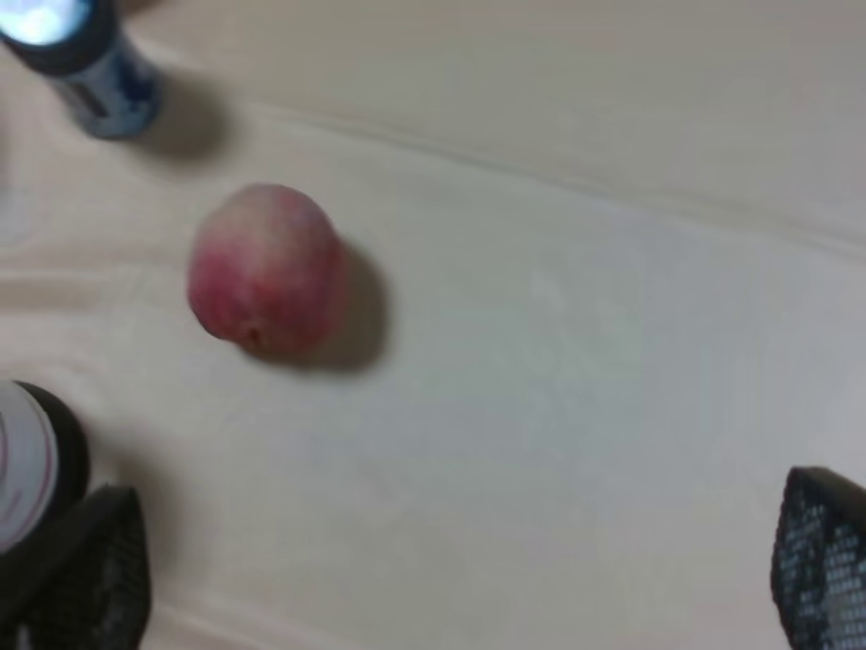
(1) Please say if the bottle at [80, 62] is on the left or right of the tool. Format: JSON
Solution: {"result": "left"}
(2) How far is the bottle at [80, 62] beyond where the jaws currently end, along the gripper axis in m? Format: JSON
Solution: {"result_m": 0.261}
